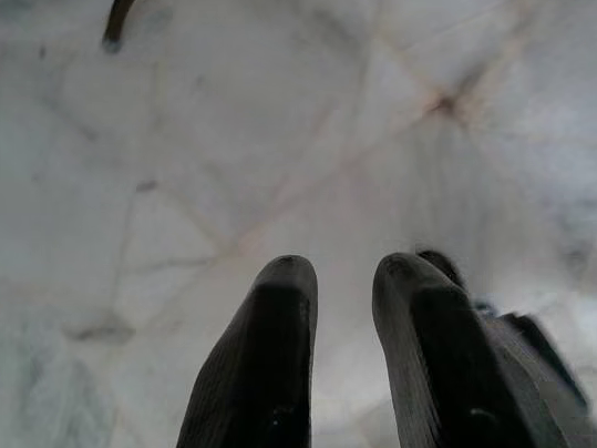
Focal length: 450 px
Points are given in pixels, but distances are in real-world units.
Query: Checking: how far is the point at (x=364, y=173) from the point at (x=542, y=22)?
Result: My estimate is 0.324 metres.
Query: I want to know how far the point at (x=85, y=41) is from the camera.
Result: Depth: 0.852 metres.
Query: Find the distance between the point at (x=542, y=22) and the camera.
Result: I'd say 0.627 metres.
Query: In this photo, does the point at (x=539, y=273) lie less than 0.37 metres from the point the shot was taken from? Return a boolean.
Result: False
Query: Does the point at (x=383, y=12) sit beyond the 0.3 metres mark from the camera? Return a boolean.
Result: True
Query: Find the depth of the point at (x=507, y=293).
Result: The point at (x=507, y=293) sits about 0.629 metres away.
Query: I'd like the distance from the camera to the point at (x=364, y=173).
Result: Around 0.666 metres.
